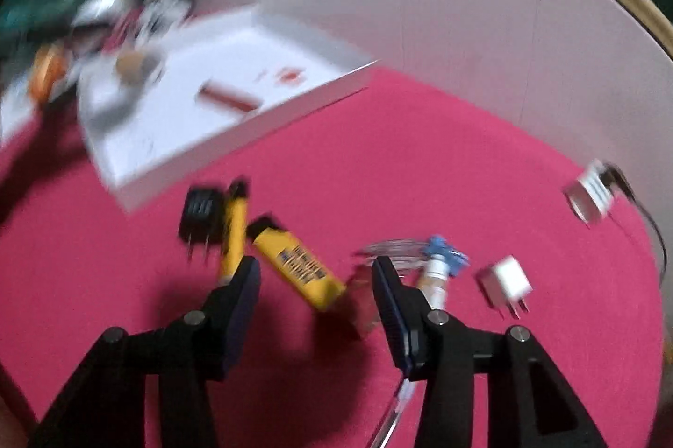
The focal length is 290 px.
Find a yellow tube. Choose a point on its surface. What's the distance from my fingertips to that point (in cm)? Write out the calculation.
Where the fingertips would meet: pixel (317, 266), depth ≈ 12.9 cm
Yellow tube: pixel (280, 247), depth ≈ 18.3 cm
Ahead = object depth - fingertip depth = 18.3 - 12.9 = 5.4 cm
Right of the fingertips ≈ -2.4 cm
Down from the fingertips ≈ 0.2 cm
Distance = √(ahead² + right² + down²) = √(5.4² + (-2.4)² + 0.2²) = 5.9 cm
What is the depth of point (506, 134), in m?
0.313
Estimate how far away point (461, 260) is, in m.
0.185
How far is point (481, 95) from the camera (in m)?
0.333
